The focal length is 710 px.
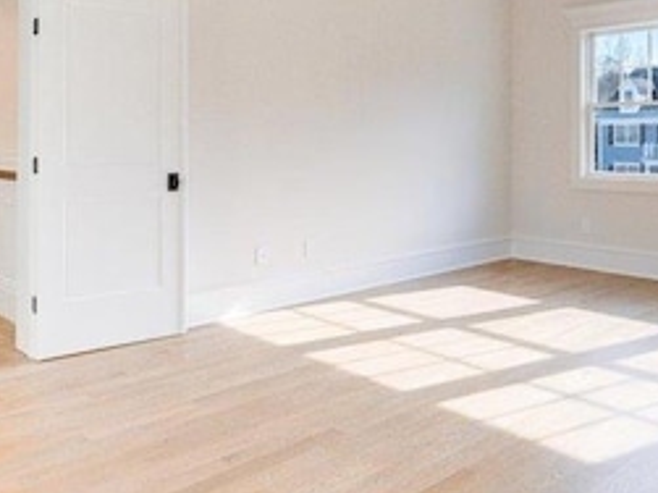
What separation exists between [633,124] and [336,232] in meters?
2.69

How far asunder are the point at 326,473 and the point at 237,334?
1.94 metres

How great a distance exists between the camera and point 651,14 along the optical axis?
17.1 feet

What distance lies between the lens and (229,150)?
479 centimetres

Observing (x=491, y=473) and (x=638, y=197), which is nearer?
(x=491, y=473)

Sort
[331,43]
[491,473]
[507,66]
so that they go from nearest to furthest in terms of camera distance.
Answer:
[491,473]
[331,43]
[507,66]

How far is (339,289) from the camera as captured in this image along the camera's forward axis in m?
5.42

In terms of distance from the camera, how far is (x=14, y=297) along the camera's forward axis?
489cm

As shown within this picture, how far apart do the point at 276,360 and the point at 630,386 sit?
1816 mm

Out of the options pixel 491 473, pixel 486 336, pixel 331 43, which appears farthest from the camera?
pixel 331 43

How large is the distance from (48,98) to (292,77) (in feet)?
5.32

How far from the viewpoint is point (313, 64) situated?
510 centimetres

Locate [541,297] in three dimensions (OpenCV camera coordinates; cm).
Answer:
(156, 36, 506)

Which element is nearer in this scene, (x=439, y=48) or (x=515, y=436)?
(x=515, y=436)

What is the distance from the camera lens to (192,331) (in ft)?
15.2

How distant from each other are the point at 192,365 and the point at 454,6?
373 centimetres

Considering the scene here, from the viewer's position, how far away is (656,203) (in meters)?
5.46

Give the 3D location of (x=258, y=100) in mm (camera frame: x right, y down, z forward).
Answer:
(-443, -1007, 4877)

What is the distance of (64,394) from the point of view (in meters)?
3.67

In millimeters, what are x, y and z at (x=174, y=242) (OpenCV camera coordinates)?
(-862, -60, 4486)

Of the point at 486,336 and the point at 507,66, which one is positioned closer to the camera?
the point at 486,336

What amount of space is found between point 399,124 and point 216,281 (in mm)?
1934

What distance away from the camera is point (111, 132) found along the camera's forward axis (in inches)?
165
